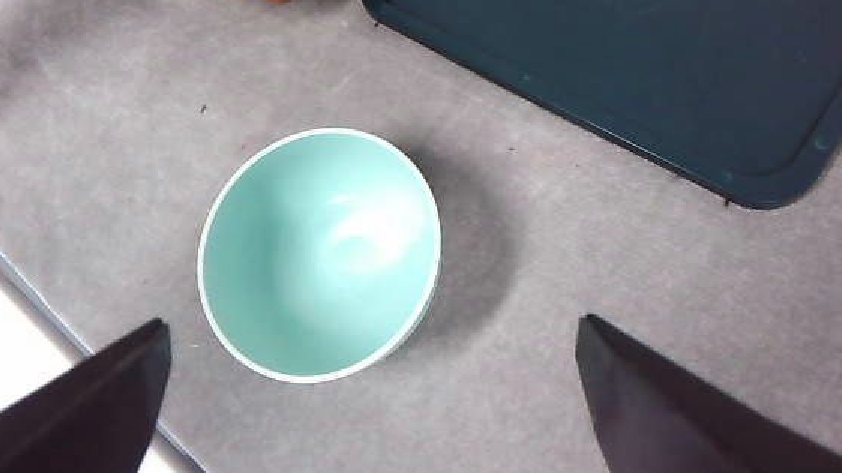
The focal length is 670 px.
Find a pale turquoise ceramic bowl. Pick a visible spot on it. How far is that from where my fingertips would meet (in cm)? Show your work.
Where the fingertips would meet: at (378, 339), depth: about 12.3 cm
Pale turquoise ceramic bowl: at (318, 253), depth: about 36.6 cm
Forward = object depth - fingertip depth = 36.6 - 12.3 = 24.3 cm
Right of the fingertips: about -3.1 cm
Down from the fingertips: about 1.2 cm
Straight-line distance = sqrt(forward^2 + right^2 + down^2) = sqrt(24.3^2 + (-3.1)^2 + 1.2^2) = 24.5 cm
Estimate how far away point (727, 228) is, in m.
0.311
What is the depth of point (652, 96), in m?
0.339
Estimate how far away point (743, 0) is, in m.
0.342
